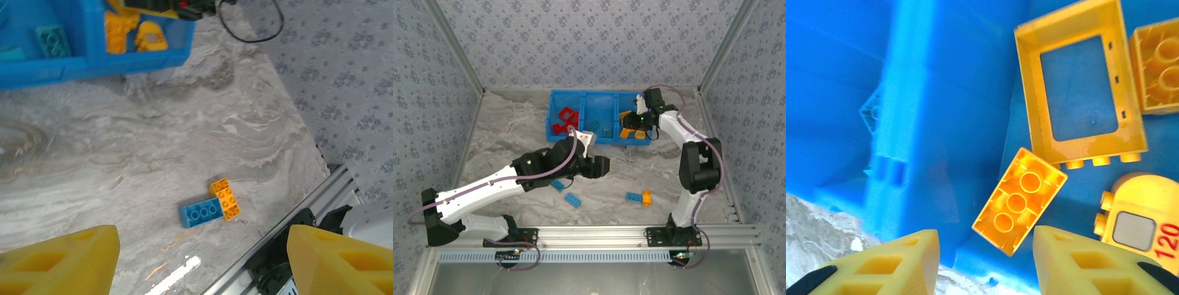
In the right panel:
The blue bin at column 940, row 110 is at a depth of 4.5 inches.
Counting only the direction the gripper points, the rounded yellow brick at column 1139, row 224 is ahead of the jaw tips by 1.2 inches.
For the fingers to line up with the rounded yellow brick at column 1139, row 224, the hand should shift 3.3 inches to the right.
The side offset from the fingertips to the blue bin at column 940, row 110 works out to 0.8 inches to the left.
